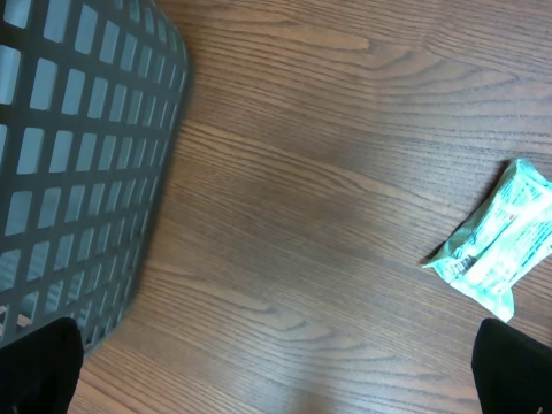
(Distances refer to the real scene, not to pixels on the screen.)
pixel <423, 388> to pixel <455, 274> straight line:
12.7cm
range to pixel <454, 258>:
33.7cm
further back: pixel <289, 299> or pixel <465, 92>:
pixel <289, 299>
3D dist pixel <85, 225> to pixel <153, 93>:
12.4cm
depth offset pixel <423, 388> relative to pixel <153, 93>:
5.7cm
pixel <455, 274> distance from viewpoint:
33.8cm
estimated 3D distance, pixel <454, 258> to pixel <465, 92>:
15.1cm
